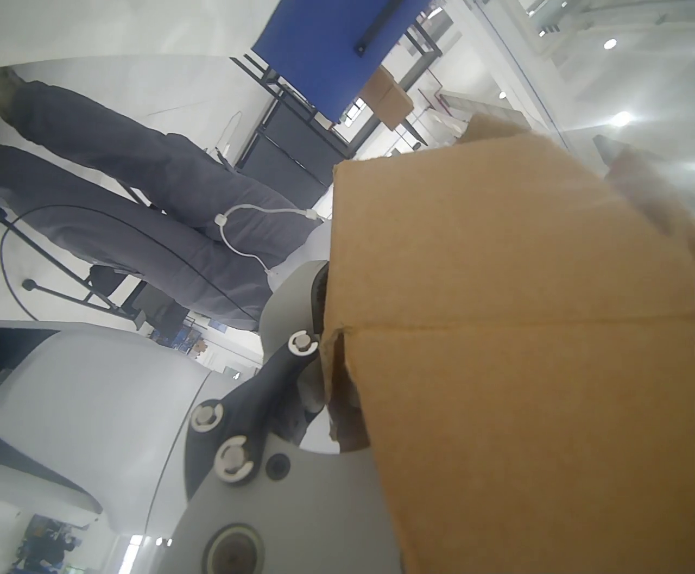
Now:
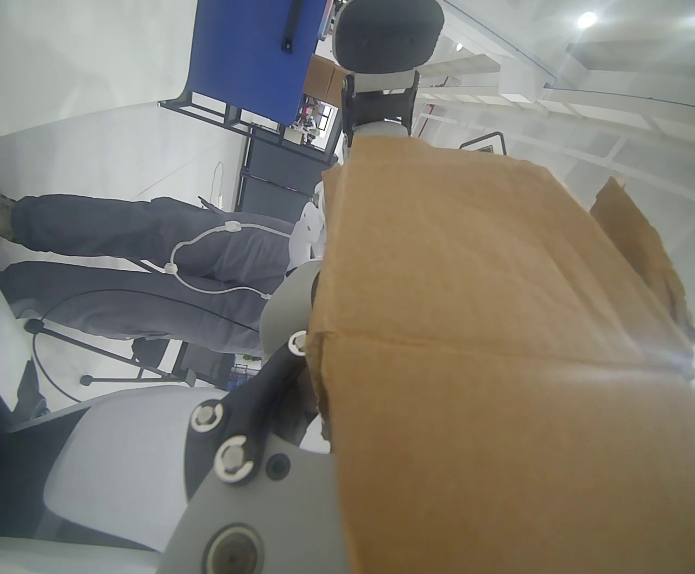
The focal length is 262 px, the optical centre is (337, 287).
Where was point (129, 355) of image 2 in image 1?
[83, 276]
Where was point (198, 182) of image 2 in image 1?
[212, 123]
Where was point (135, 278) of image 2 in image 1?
[123, 205]
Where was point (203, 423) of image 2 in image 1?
on the gripper
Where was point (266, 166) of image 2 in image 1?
[284, 133]
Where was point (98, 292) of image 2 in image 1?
[81, 207]
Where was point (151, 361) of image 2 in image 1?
[104, 289]
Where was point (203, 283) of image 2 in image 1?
[191, 235]
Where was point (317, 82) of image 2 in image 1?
[373, 90]
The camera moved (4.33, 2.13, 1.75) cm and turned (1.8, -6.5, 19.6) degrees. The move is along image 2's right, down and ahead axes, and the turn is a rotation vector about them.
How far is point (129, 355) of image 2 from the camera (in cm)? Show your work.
Match in image 1: (83, 276)
Lens distortion: too large to triangulate
Depth by eye ≈ 131.1 cm
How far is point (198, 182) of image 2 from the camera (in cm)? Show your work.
Match in image 1: (212, 123)
Lens distortion: small
Corrected for the turn = (212, 123) rotated by (-1.8, 6.5, -19.6) degrees = (206, 185)
Shift in x = 206 - 198 = 8 px, too small to triangulate
Depth by eye ≈ 258.2 cm
